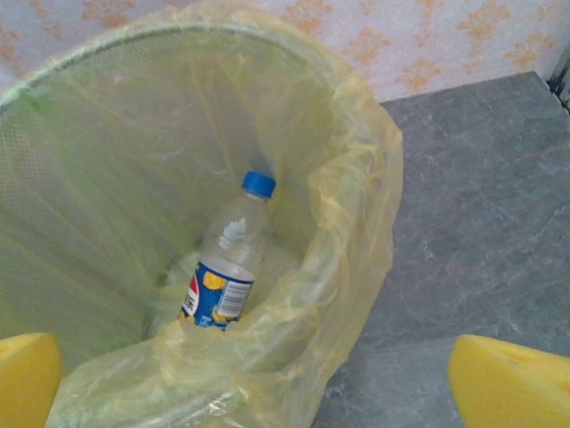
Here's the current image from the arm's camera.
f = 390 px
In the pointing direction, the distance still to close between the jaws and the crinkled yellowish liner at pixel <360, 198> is 78 mm.
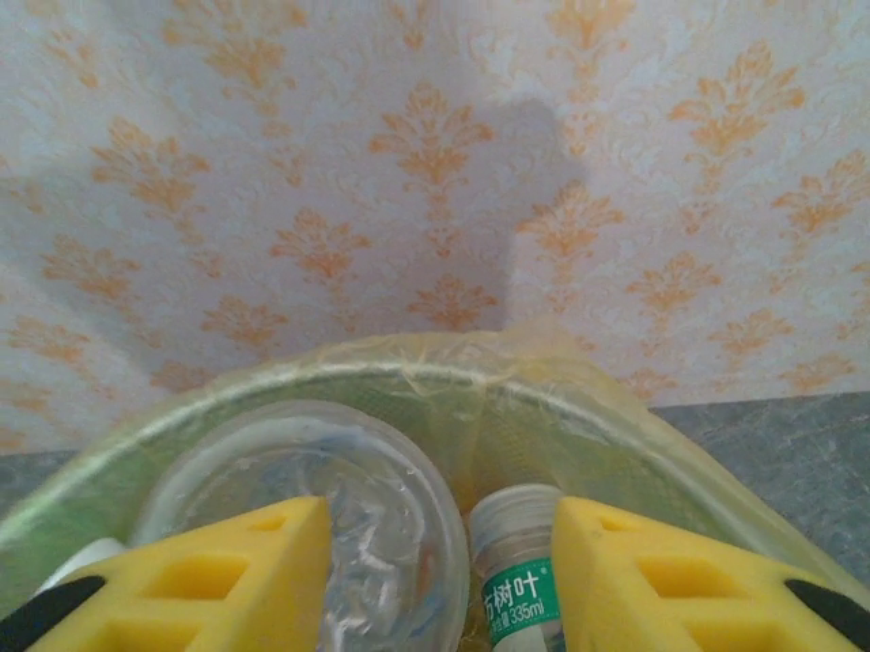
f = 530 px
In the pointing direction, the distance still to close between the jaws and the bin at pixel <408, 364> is 83 mm.
